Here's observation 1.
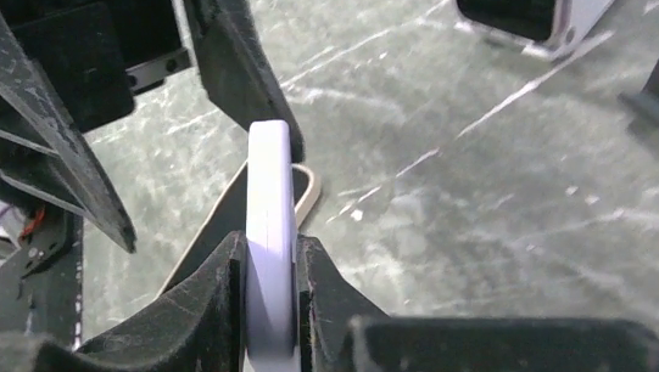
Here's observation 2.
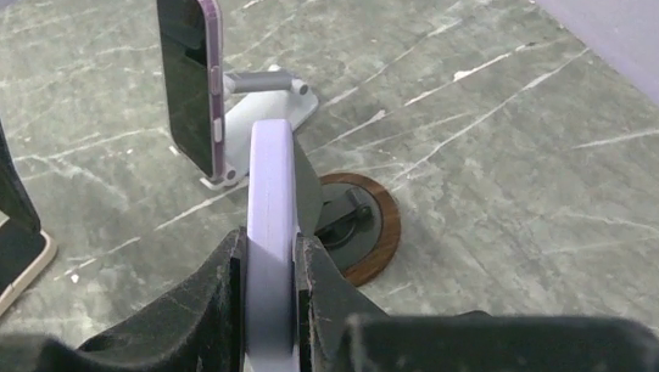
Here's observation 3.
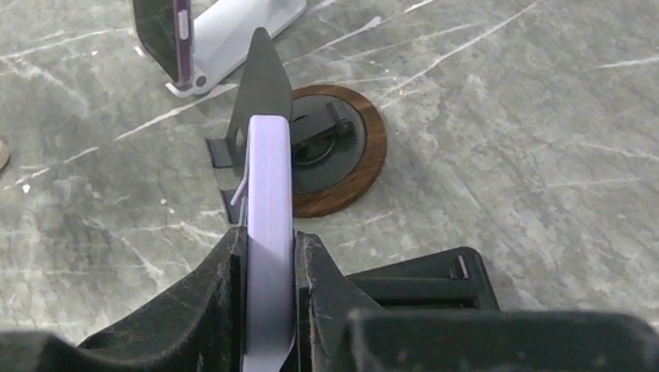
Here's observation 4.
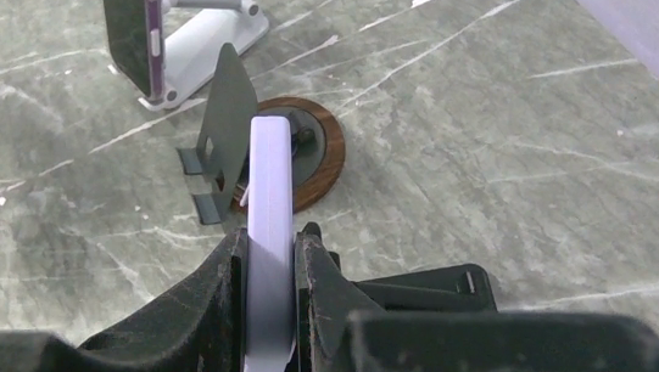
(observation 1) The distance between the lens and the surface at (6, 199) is 20.0 inches.
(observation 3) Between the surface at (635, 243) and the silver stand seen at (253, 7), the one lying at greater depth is the silver stand seen at (253, 7).
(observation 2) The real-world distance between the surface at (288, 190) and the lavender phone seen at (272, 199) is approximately 0.2 inches.
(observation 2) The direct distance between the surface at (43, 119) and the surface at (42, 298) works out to 8.8 inches.
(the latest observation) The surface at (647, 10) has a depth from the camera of 13.1 inches.
